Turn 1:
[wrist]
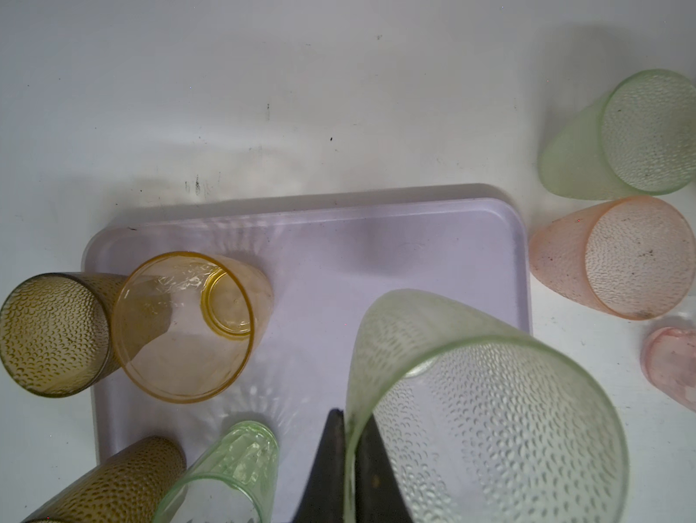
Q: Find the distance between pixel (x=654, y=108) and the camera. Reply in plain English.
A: Pixel (x=654, y=108) has a depth from the camera of 19.9 centimetres.
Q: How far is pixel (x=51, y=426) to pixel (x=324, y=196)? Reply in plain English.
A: distance from pixel (x=51, y=426) to pixel (x=324, y=196) is roughly 31.5 centimetres
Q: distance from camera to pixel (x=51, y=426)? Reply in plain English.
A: Relative to the camera, pixel (x=51, y=426) sits at a depth of 27.0 centimetres.
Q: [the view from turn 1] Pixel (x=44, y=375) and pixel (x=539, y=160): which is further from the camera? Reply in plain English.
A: Between pixel (x=44, y=375) and pixel (x=539, y=160), the more distant from the lens is pixel (x=539, y=160).
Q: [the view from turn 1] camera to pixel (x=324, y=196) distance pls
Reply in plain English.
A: The camera's distance to pixel (x=324, y=196) comes out to 25.9 centimetres.
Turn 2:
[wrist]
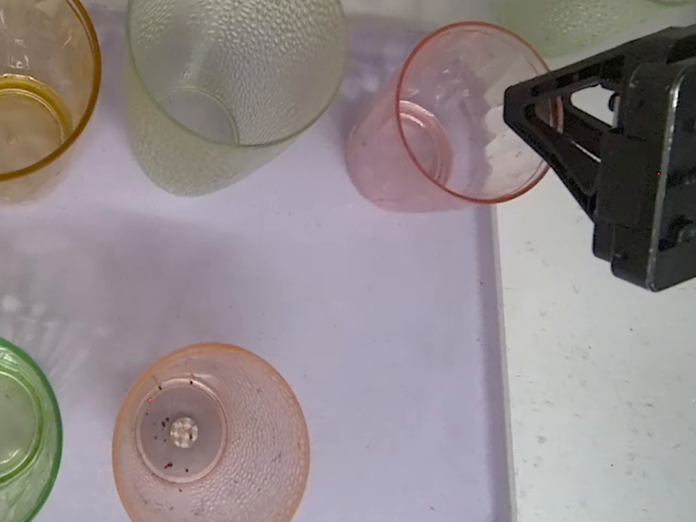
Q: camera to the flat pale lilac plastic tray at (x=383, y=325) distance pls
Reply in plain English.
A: The picture puts the flat pale lilac plastic tray at (x=383, y=325) at a depth of 35.1 centimetres.
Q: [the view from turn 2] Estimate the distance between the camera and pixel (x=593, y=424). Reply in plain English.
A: The z-distance from the camera to pixel (x=593, y=424) is 39.2 centimetres.
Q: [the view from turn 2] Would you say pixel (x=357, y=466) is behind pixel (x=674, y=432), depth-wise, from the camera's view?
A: No
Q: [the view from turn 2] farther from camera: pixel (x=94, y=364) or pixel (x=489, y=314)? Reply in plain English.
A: Of pixel (x=94, y=364) and pixel (x=489, y=314), the more remote from the camera is pixel (x=489, y=314).
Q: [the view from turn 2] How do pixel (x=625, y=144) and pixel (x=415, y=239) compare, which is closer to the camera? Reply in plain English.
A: Out of pixel (x=625, y=144) and pixel (x=415, y=239), closest to the camera is pixel (x=625, y=144).
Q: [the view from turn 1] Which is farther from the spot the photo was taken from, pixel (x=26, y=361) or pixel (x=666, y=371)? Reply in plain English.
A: Of pixel (x=26, y=361) and pixel (x=666, y=371), the more remote from the camera is pixel (x=666, y=371).
